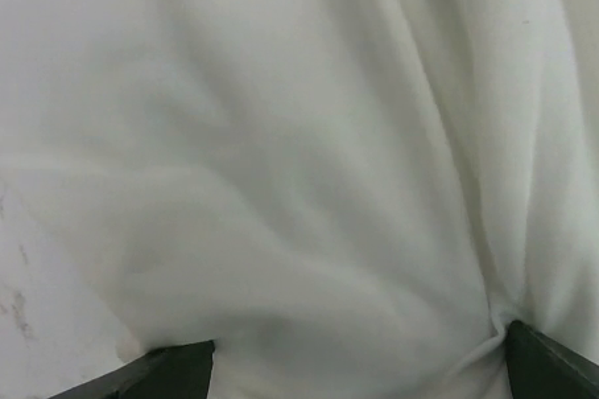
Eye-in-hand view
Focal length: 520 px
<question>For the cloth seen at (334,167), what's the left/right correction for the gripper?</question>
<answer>left 0.6 centimetres</answer>
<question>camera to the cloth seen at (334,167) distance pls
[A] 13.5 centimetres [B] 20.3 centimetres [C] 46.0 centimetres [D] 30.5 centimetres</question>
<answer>A</answer>
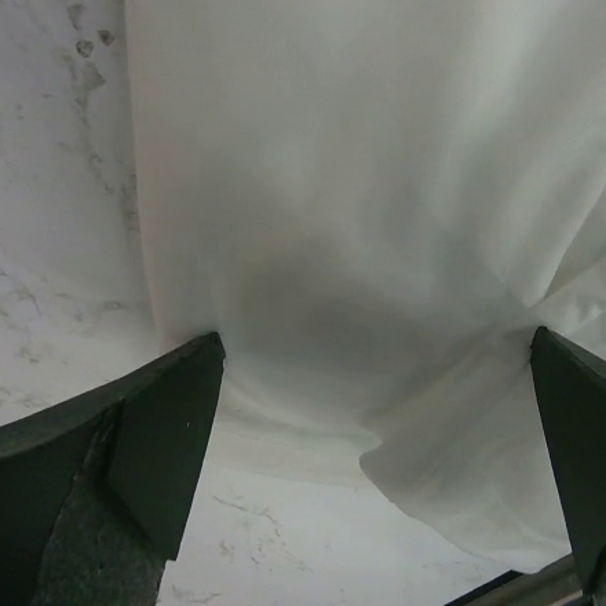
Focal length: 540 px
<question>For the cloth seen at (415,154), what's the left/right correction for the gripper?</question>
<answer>right 1.0 centimetres</answer>
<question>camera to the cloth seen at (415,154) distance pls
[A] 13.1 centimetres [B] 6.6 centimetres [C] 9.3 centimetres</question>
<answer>A</answer>
